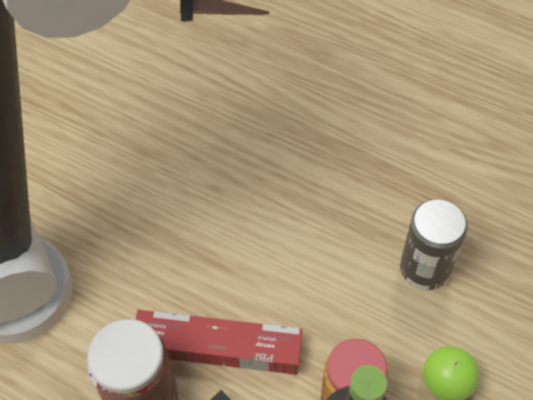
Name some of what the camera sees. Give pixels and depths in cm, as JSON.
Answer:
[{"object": "can", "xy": [433, 243], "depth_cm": 100.9}]

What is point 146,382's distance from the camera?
0.905m

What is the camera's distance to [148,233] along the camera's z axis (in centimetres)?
115.8

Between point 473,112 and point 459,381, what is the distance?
0.429 m

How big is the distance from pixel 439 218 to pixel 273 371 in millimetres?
269

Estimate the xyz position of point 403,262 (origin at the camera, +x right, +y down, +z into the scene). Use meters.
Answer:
(0.172, 0.079, 1.097)

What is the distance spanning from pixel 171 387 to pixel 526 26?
781mm

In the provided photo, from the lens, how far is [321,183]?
47.04 inches

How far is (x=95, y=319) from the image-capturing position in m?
1.095

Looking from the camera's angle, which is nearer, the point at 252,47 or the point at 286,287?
the point at 286,287

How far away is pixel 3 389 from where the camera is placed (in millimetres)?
1049

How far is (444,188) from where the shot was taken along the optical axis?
118.9 cm

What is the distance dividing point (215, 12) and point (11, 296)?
42.1 cm

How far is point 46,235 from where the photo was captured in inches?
45.59

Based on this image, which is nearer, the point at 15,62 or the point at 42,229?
the point at 15,62

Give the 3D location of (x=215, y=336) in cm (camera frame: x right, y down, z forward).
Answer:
(-6.1, 16.2, 104.4)

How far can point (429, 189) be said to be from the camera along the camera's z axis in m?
1.188

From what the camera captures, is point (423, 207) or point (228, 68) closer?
point (423, 207)
